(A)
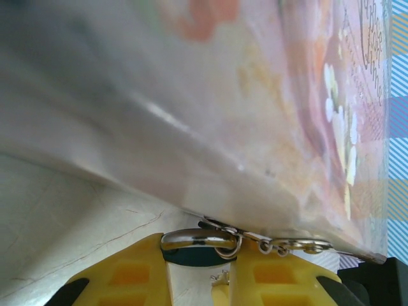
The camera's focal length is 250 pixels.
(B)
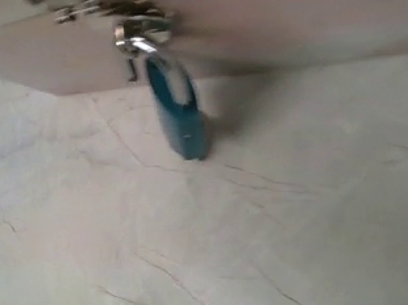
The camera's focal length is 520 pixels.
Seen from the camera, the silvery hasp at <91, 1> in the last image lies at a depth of twelve centimetres.
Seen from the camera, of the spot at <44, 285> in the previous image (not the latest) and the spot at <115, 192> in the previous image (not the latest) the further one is the spot at <115, 192> in the previous image (not the latest).
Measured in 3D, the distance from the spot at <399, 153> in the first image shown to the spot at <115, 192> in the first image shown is sixty-two centimetres.
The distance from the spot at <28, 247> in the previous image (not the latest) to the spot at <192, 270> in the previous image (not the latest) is ten centimetres.
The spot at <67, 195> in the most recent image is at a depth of twenty-two centimetres.
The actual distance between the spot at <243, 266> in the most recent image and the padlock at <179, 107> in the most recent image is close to five centimetres.
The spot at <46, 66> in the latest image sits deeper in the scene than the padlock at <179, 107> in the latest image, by four centimetres.
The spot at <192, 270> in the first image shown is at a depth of sixteen centimetres.
